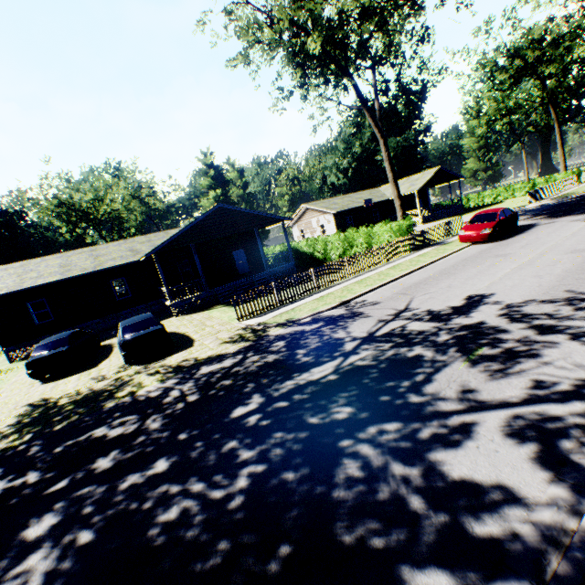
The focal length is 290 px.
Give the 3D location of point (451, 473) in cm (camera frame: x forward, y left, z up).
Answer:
(384, -208, -238)

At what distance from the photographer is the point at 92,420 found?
7988 millimetres

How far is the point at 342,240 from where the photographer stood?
24750mm

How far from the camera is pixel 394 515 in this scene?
350cm

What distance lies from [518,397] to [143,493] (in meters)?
6.46

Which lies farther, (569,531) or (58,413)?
(58,413)

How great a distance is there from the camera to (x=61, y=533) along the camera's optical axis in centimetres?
454

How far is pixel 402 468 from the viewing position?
4.10 metres

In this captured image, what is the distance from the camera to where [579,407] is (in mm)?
4332

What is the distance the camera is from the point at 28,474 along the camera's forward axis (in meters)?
6.29

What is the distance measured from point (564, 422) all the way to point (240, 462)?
16.2 feet

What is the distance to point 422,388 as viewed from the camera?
570cm

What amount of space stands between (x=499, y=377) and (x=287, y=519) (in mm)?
4428

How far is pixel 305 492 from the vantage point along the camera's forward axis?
13.5ft

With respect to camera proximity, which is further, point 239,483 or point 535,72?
point 535,72

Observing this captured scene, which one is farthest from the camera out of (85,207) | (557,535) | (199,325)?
(85,207)

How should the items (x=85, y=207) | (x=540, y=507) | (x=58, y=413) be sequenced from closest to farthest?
(x=540, y=507), (x=58, y=413), (x=85, y=207)

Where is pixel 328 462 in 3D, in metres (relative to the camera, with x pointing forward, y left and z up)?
(4.54, -0.56, -2.63)

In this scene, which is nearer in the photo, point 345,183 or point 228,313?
point 228,313

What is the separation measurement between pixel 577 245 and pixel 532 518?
13.5 meters

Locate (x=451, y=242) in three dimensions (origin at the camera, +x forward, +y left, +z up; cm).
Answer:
(1970, -1068, 336)

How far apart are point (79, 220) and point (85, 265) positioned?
40613 mm

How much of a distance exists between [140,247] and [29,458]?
20.2 metres
